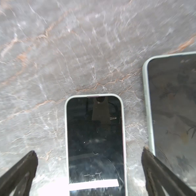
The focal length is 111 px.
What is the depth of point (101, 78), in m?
0.153
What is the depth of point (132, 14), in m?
0.152
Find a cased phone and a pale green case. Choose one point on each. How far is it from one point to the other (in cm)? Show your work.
Cased phone: pixel (95, 132), depth ≈ 14.2 cm
Pale green case: pixel (182, 116), depth ≈ 13.3 cm
Gap in the image plane ≈ 10.5 cm
Depth gap = 14.2 - 13.3 = 0.9 cm
Distance = sqrt(gap in the image plane^2 + depth gap^2) = sqrt(10.5^2 + 0.9^2) = 10.5 cm
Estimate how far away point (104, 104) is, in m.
0.140
